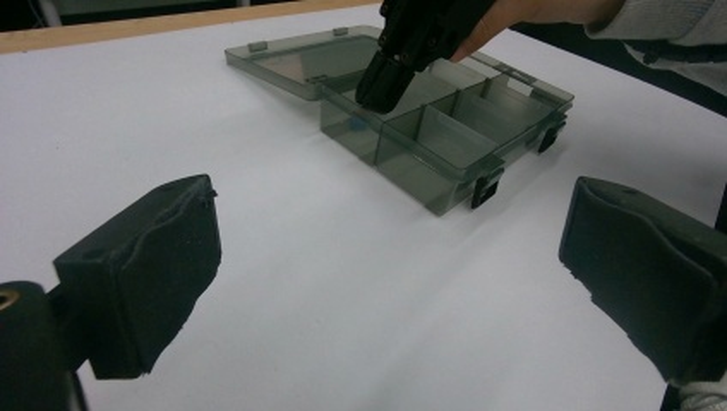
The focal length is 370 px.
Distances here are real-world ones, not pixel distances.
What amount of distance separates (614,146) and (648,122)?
0.11 metres

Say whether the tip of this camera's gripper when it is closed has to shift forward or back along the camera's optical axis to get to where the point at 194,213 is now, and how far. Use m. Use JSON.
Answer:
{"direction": "back", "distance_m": 0.034}

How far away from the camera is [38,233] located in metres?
0.19

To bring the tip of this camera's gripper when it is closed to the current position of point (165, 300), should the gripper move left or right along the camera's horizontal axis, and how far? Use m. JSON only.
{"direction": "left", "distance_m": 0.047}

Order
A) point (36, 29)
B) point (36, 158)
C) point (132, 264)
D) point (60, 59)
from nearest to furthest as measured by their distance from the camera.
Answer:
point (132, 264) < point (36, 158) < point (60, 59) < point (36, 29)

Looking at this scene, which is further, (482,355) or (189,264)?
(482,355)

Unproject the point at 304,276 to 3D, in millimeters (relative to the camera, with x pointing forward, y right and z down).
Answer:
(202, -32, 38)

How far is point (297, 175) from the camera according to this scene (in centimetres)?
26.4

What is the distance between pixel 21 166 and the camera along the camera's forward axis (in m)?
0.23

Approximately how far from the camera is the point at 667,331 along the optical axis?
6.5 cm

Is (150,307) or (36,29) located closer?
(150,307)

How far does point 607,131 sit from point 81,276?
1.555 ft

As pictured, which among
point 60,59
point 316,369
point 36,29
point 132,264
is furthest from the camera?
point 36,29

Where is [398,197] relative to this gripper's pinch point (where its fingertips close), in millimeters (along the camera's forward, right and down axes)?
(152, 15, -8)

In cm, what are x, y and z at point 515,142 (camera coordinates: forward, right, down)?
(26.7, 10.9, -4.5)

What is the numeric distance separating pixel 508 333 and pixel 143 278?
18.4 cm

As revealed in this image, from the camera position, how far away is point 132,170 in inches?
9.45

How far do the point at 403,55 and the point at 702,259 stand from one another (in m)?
0.24

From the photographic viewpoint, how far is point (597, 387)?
0.18 m

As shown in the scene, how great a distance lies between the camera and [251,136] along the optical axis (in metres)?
0.29

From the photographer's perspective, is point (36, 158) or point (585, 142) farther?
point (585, 142)

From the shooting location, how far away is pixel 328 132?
303 millimetres

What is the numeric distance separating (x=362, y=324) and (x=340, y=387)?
33 mm

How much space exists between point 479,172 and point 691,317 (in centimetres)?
18.8

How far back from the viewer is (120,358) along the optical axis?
6.1 cm

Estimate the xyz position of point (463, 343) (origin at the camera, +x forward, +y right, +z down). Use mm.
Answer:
(188, 51, 70)

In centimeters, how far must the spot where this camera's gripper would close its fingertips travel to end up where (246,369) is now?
10.5
